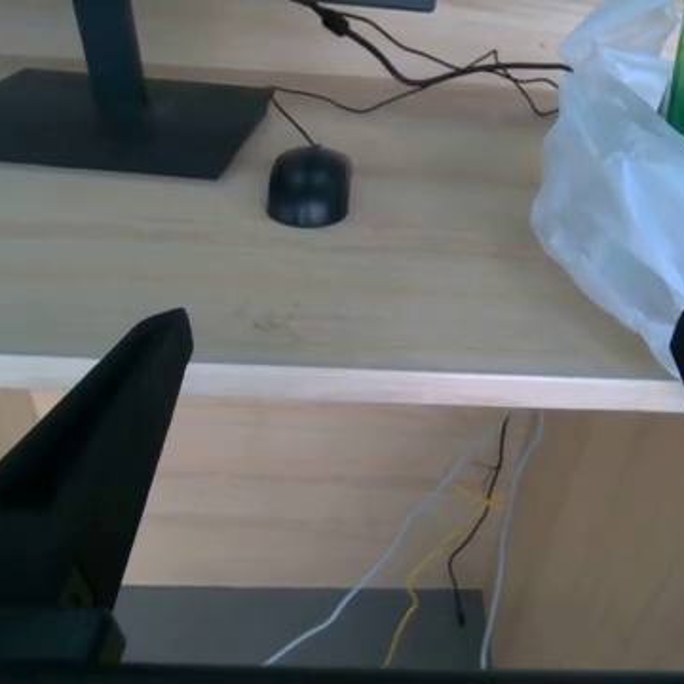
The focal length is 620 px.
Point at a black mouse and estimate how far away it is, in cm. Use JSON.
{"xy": [308, 179], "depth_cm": 37.6}
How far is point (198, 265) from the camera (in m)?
0.330
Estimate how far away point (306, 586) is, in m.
1.144
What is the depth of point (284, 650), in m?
1.057
